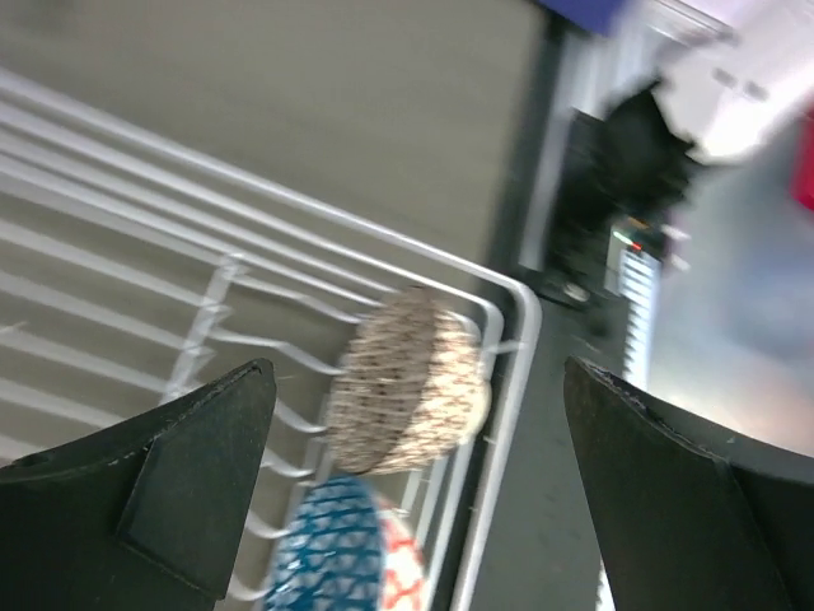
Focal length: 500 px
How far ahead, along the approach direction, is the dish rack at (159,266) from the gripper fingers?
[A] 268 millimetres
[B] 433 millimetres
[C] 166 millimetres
C

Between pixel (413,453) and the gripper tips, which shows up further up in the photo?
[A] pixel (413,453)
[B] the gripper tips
B

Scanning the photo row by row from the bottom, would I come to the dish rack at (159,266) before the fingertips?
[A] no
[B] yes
A

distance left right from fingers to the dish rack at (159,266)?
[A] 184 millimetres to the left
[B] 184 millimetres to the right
A

